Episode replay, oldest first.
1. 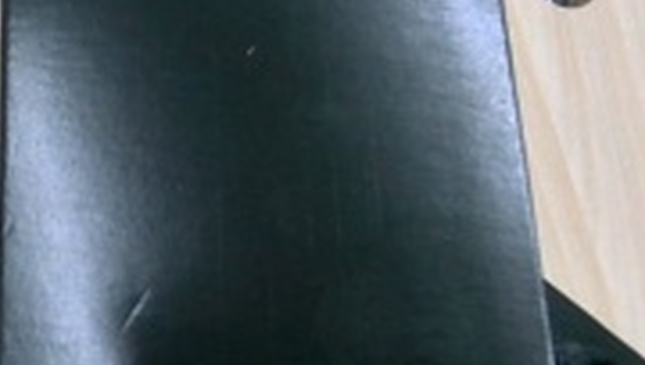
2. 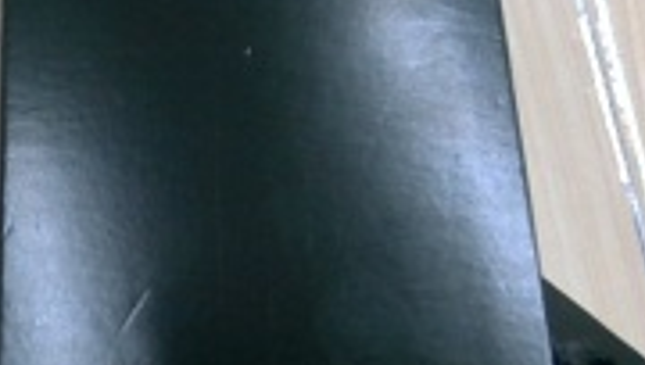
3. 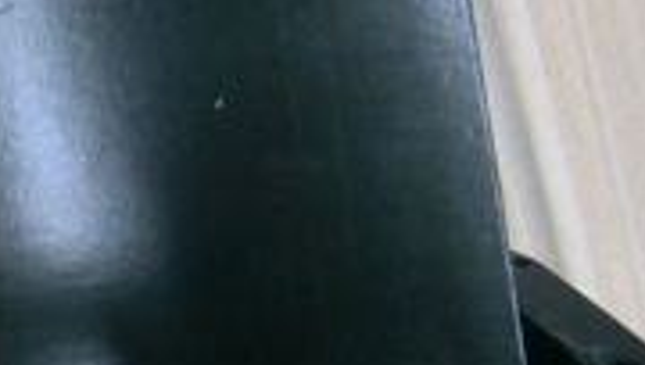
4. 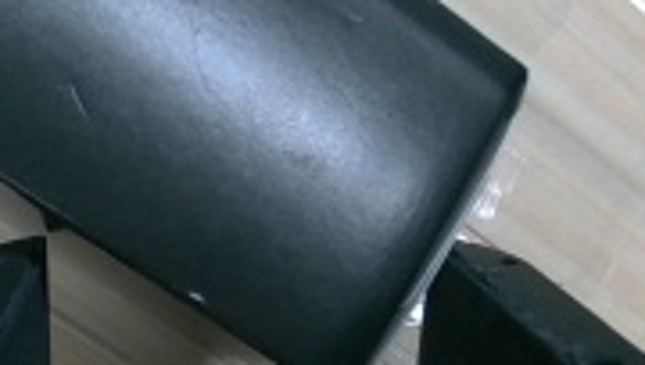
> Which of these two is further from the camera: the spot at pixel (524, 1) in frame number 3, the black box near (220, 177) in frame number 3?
The spot at pixel (524, 1) in frame number 3
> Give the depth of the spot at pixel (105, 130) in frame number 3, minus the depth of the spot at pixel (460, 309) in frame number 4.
-0.9 inches
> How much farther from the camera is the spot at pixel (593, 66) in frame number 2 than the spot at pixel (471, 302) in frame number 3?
6.7 inches
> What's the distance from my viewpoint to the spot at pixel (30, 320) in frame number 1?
~2.7 inches
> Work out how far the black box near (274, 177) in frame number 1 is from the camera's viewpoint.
~3.1 inches
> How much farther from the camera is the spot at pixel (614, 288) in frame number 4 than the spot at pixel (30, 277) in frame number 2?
4.5 inches
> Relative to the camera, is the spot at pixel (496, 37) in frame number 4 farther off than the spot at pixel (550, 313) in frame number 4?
Yes
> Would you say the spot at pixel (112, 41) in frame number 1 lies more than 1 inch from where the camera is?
Yes
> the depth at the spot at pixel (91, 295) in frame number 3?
~2.8 inches
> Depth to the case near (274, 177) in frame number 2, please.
~3.0 inches
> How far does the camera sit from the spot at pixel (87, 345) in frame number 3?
~2.7 inches
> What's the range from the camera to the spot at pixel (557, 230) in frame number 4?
~7.1 inches
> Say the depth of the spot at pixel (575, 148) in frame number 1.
~14.3 inches
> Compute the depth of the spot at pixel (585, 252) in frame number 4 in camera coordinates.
~7.2 inches
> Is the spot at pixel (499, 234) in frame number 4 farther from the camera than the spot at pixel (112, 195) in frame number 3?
Yes
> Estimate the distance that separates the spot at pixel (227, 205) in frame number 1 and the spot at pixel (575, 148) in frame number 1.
~12.2 inches
